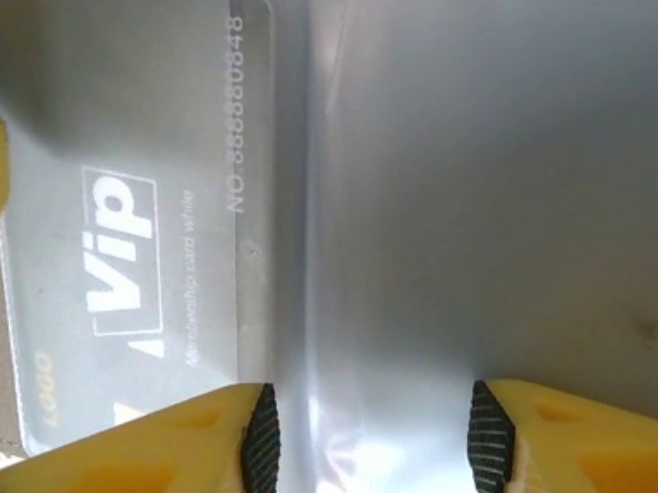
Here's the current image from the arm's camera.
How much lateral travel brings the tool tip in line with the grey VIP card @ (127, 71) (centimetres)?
3.7 cm left.
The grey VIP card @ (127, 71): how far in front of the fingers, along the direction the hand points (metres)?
About 0.025 m.
